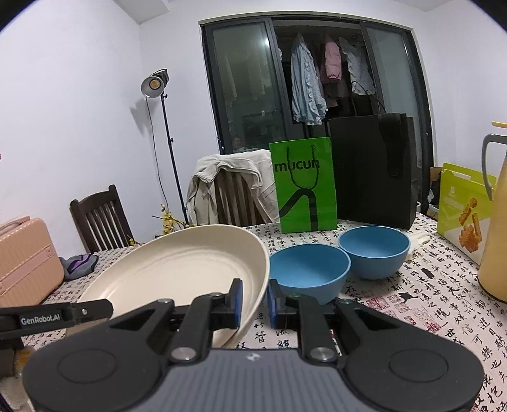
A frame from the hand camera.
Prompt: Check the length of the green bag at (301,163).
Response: Approximately 27.3 centimetres

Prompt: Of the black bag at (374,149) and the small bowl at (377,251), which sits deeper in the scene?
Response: The black bag

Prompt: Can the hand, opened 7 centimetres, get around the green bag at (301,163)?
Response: No

